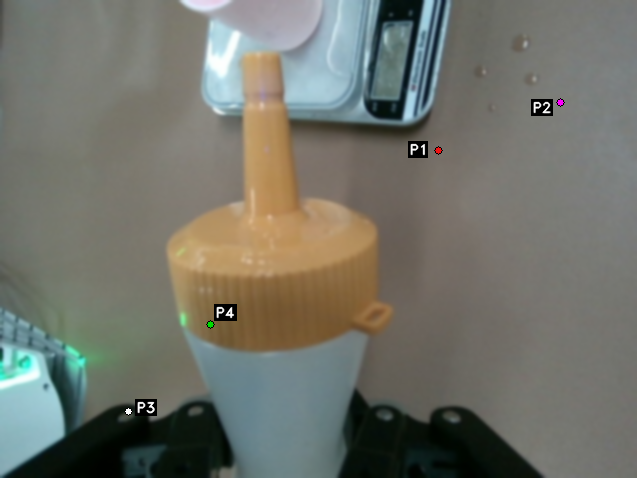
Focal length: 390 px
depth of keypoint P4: 8.9 centimetres.
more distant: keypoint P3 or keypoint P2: Keypoint P2.
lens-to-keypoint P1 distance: 28.0 centimetres.
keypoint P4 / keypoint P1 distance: 23.7 centimetres.
